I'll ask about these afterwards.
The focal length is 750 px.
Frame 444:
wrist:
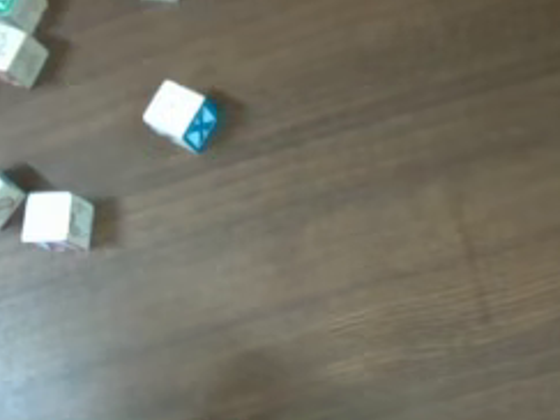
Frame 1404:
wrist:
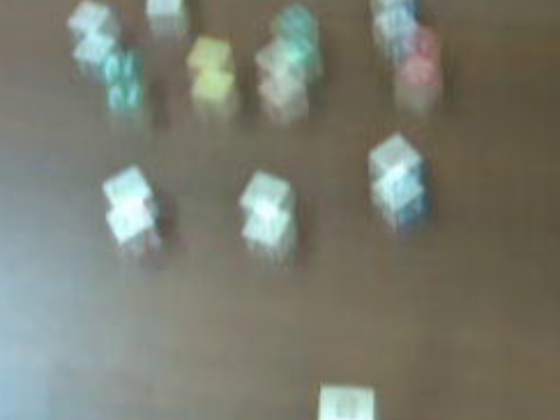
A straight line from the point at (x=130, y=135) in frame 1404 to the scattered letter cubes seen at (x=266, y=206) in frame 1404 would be 16.1 cm long.
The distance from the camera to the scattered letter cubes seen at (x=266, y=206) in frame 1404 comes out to 56.8 cm.
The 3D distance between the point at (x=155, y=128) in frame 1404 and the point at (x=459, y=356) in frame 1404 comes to 32.3 cm.
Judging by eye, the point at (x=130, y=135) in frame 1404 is 65.8 cm from the camera.
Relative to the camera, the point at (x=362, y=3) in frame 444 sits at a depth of 49.2 cm.
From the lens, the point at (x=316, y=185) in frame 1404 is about 60.4 cm away.
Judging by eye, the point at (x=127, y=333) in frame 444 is 46.9 cm from the camera.
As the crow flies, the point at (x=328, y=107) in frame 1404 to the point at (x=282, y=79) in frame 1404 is 4.7 cm.
